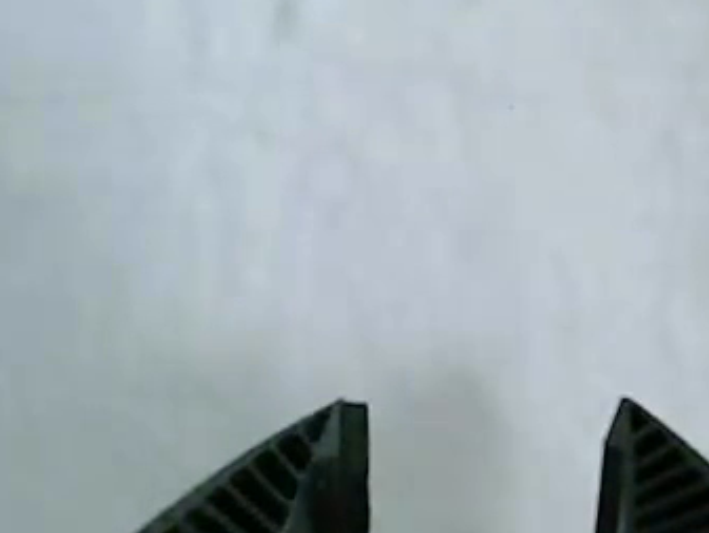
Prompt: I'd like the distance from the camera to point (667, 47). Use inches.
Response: 6.7 in, roughly.

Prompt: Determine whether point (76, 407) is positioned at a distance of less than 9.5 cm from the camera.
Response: no

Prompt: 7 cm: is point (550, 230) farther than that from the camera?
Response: yes

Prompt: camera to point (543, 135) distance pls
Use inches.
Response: Depth: 6.7 in.

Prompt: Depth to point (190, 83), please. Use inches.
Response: I'd say 7.5 in.

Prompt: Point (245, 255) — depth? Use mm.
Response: 177 mm from the camera.

